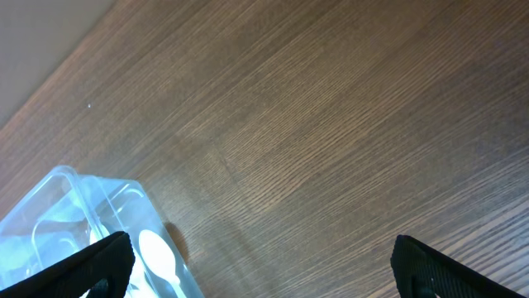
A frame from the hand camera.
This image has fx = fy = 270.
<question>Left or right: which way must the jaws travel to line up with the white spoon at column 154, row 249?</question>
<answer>Left</answer>
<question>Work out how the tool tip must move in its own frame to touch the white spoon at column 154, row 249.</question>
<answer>Left by 4.9 in; down by 6.5 in; forward by 6.3 in</answer>
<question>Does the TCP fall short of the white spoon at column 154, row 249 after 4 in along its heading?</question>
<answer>Yep</answer>
